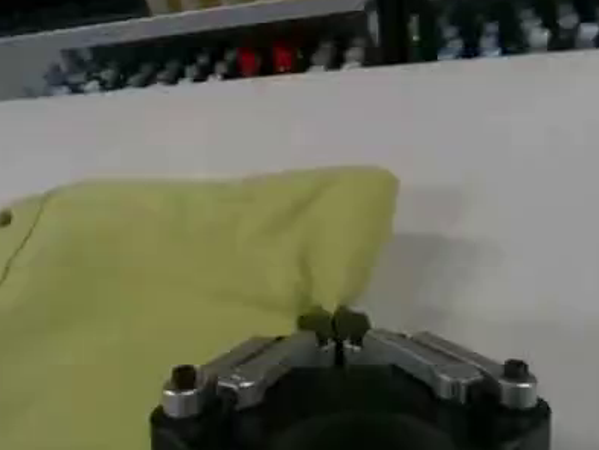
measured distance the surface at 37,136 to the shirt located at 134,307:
297 millimeters.
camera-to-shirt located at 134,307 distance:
267 millimeters.
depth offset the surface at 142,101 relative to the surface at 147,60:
-742 millimeters.
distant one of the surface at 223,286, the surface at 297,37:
The surface at 297,37.
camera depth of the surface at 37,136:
483 millimeters.
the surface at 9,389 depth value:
246 millimeters.
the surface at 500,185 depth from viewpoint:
295 millimeters.
